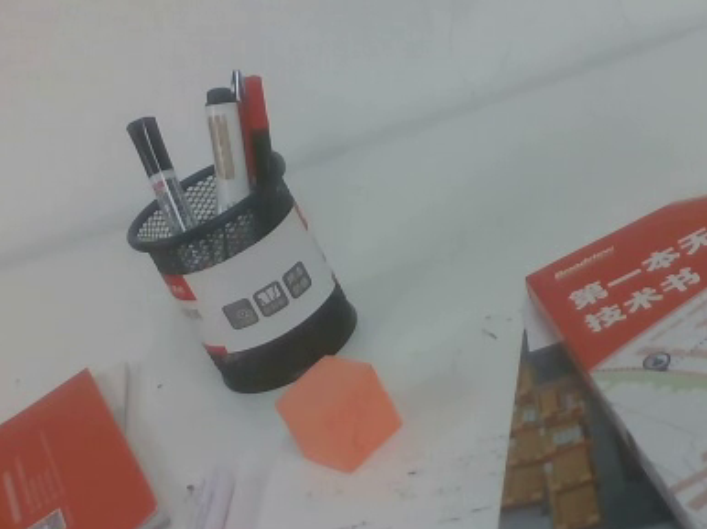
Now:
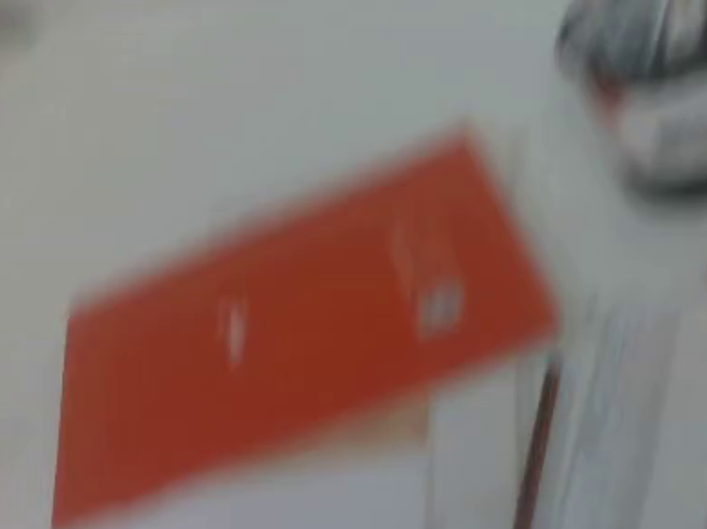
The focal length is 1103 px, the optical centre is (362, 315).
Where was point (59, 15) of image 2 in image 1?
out of view
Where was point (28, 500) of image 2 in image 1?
out of view
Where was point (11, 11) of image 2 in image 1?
out of view
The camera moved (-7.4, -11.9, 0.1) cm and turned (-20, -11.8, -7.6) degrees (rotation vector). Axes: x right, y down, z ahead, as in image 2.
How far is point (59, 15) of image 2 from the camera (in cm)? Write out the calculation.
Match in image 1: out of view, so can't triangulate
Depth by eye ≈ 110.8 cm
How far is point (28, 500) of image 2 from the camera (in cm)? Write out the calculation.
Match in image 1: out of view, so can't triangulate
Depth by eye ≈ 62.5 cm
